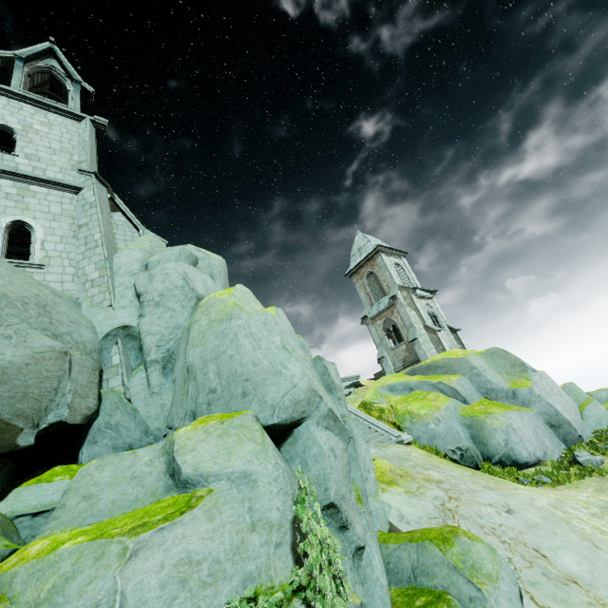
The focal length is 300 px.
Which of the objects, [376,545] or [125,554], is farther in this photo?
[376,545]

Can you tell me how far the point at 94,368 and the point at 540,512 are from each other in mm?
13213

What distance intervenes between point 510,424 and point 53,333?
19948mm

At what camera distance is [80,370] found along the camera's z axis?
7.18m

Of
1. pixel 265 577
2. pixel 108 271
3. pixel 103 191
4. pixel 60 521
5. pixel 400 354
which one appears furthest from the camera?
pixel 400 354

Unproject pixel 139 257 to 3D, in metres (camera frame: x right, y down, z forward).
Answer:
(-6.37, -1.78, 11.74)

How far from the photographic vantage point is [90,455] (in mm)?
7133

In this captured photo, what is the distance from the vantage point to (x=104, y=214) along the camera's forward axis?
12.8 m

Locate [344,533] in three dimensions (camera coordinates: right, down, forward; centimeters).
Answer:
(81, 459, 609)

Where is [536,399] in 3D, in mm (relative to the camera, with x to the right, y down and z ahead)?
(13789, 5668, 18047)

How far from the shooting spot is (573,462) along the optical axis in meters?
14.9

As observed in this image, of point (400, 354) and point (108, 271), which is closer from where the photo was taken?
point (108, 271)

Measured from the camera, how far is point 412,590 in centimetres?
659

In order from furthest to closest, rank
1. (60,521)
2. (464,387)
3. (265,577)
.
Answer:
1. (464,387)
2. (60,521)
3. (265,577)

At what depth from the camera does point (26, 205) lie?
37.7 feet

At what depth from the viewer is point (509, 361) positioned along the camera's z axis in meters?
20.1

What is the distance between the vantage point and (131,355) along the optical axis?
990 centimetres

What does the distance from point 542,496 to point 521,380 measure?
10438 millimetres

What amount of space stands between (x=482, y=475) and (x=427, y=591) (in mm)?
6864

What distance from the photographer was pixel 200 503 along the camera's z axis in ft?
14.0

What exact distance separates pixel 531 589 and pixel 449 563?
6.43ft

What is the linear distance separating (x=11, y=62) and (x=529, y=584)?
27998mm

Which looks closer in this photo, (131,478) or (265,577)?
(265,577)
